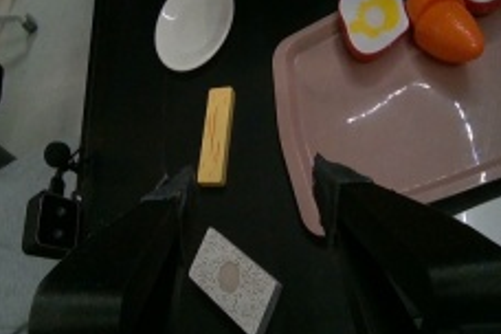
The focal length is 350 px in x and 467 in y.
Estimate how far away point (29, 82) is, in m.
1.66
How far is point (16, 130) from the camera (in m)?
1.58
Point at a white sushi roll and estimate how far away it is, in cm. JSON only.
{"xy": [238, 282], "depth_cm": 28.1}
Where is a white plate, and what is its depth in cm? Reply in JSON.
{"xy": [194, 23], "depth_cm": 41.6}
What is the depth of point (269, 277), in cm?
27.3
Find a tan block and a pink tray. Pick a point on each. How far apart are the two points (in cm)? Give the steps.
Tan block: at (220, 137), depth ≈ 34.3 cm
Pink tray: at (394, 132), depth ≈ 28.8 cm
Gap in the image plane ≈ 14.8 cm
Depth gap = 34.3 - 28.8 = 5.5 cm
Straight-line distance = √(gap in the image plane² + depth gap²) = √(14.8² + 5.5²) = 15.8 cm
